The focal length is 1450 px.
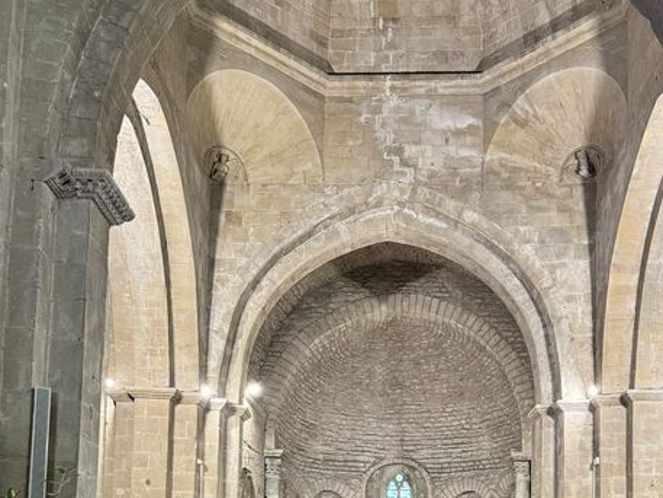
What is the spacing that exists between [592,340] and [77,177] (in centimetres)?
1143

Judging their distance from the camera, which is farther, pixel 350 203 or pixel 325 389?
pixel 325 389

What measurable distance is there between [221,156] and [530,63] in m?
4.68

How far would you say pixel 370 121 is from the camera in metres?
21.3

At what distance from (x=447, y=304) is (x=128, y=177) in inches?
338

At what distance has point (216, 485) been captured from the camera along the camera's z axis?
68.4ft

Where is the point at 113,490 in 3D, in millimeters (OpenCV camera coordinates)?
(-2963, 3280, 19820)

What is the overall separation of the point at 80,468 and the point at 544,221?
38.5 ft

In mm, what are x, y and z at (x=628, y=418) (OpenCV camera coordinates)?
(4015, 2292, 19509)

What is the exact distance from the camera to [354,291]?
25280 millimetres

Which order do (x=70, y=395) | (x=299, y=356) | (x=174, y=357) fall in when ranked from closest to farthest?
(x=70, y=395) < (x=174, y=357) < (x=299, y=356)

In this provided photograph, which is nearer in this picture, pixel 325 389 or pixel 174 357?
pixel 174 357

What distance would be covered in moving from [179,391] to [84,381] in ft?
30.6

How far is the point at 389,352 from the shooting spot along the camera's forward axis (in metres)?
27.2

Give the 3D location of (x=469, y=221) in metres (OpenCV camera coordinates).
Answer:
(2.02, -0.40, 21.21)

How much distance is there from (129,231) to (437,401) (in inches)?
406

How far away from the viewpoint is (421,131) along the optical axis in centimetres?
2130

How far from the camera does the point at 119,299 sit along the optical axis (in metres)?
19.7

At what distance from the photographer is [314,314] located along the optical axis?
2514cm

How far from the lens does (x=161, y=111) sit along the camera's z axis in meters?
17.4

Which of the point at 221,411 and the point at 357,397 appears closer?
the point at 221,411

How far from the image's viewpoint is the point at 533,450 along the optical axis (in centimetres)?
2289

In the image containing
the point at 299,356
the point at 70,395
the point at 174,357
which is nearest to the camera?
the point at 70,395
